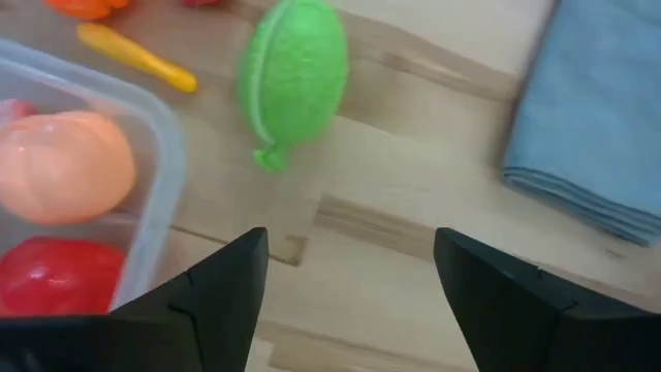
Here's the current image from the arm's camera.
To push the red fruit seen at 58,272 off the farther of the photo's left and right edges, which side of it do I poke, right or left?
(A) right
(B) left
Answer: B
In a y-up frame laid over the photo, is the y component of the offset vector from the red fruit seen at 58,272 toward the peach-orange ball positive or negative?
(A) negative
(B) positive
Answer: B
To separate the peach-orange ball from the gripper, is it good advice to move the peach-orange ball toward the camera image's right?
(A) no
(B) yes
Answer: A
In pixel coordinates where y counts downward from the top row, which of the red fruit seen at 58,272 or the peach-orange ball has the larger y value?
(A) the red fruit
(B) the peach-orange ball
Answer: A
To keep the peach-orange ball in view, which half of the photo should you cover, the right or left?
(A) left
(B) right
Answer: B
Which side of the red fruit seen at 58,272 would you tap to send it toward the middle of the picture, right or left?
(A) left
(B) right
Answer: A
